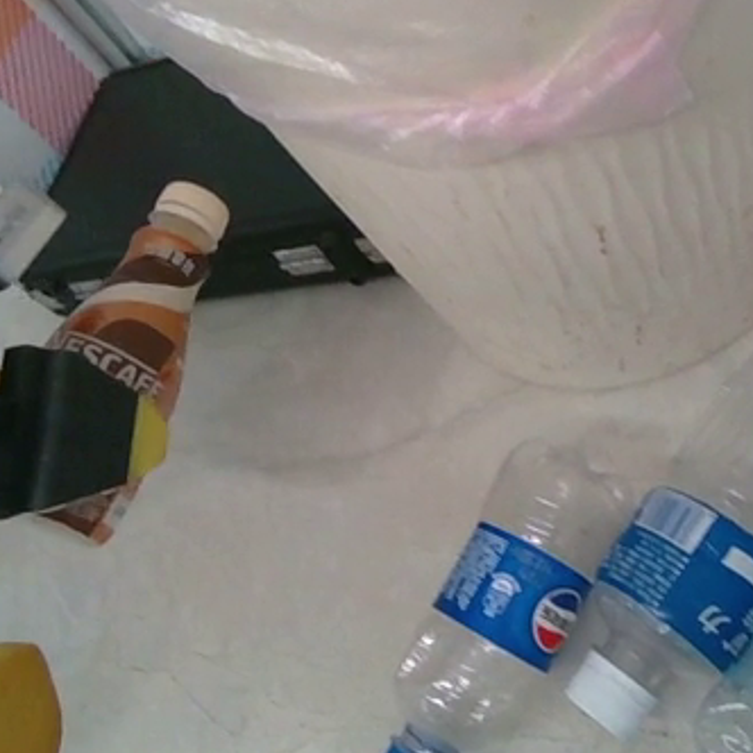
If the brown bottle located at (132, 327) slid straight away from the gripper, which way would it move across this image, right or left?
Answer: Left
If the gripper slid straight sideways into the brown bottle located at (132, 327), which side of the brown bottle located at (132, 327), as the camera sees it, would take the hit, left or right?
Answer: Right
